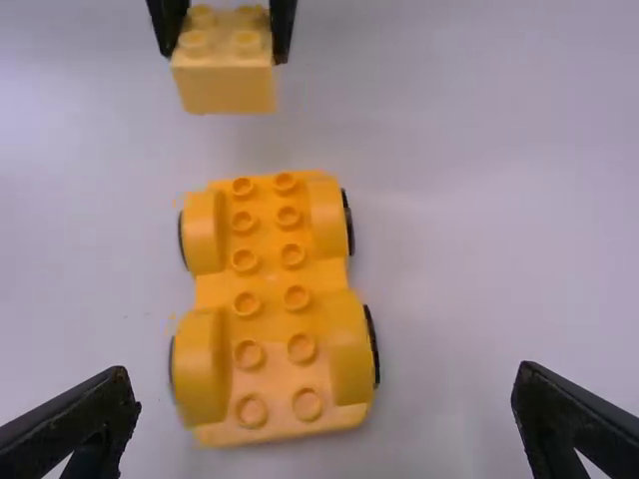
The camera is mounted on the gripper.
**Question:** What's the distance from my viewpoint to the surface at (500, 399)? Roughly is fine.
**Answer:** The camera is 130 millimetres from the surface at (500, 399).

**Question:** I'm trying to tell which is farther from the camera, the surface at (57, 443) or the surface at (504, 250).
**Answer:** The surface at (504, 250) is further.

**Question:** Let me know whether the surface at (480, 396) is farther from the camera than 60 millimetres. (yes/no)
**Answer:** yes

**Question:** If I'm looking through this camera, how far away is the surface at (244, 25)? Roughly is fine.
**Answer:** Around 132 millimetres.

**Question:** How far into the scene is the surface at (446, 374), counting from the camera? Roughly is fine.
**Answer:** Roughly 134 millimetres from the viewpoint.

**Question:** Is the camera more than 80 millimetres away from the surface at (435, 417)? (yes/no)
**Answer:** yes

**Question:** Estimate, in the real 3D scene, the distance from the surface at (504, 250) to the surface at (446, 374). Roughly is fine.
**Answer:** Straight line: 58 millimetres.

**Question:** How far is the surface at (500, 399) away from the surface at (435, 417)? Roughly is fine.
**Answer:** About 23 millimetres, straight-line.

